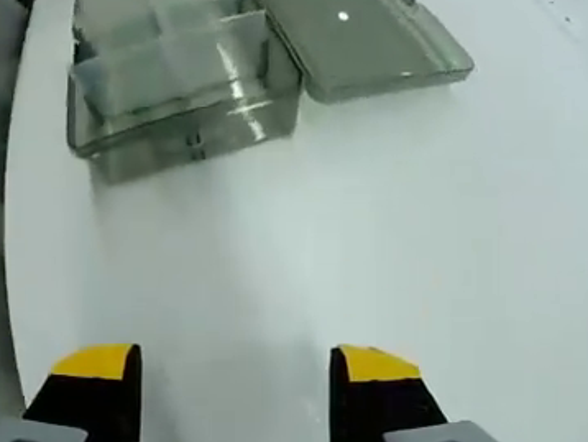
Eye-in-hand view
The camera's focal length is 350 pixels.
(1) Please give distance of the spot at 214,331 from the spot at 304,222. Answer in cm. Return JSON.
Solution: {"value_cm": 6.9}
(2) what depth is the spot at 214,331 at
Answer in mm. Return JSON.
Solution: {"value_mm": 155}
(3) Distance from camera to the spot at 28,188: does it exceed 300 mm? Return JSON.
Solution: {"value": false}
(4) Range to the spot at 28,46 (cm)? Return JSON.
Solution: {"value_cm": 21.6}
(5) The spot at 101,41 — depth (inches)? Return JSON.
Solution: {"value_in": 7.2}
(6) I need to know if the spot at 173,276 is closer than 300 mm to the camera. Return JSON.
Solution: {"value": true}
